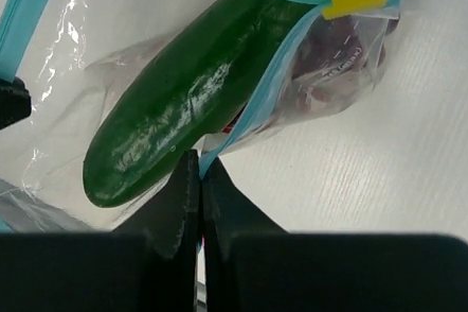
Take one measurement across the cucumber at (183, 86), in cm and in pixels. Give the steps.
Actual size ≈ 4.8 cm
Opposite edges: (154, 59), (224, 125)
Size in the image = √((224 − 154)² + (125 − 59)²) = 96 px
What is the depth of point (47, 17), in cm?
34.8
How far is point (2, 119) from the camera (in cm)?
16.4
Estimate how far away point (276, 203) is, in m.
0.31
